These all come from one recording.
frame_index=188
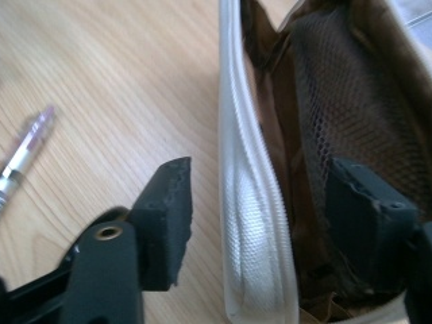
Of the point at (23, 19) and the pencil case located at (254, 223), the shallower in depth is the pencil case located at (254, 223).
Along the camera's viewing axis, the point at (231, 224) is 8.9cm out.
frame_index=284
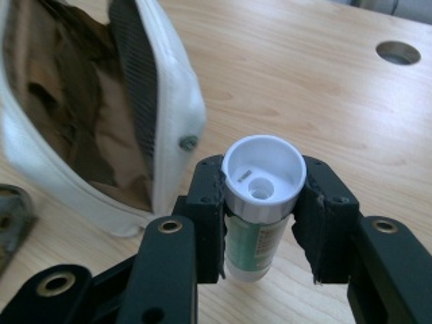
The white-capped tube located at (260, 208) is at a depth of 8.7cm.
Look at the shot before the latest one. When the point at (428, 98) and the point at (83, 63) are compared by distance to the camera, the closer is the point at (428, 98).
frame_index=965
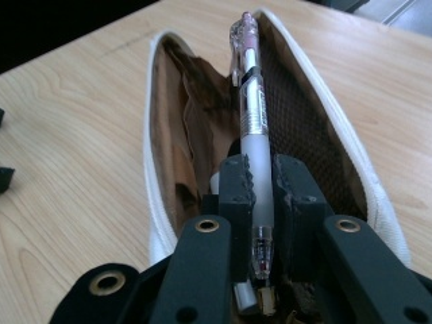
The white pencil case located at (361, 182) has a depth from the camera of 10.2cm.
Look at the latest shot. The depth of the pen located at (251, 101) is 12.8cm.
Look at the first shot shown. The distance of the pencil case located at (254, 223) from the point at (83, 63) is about 22.0cm.
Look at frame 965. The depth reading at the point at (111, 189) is 25.4cm.
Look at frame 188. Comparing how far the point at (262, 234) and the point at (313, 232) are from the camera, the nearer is the point at (262, 234).
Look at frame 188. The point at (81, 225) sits 17.2cm from the camera.
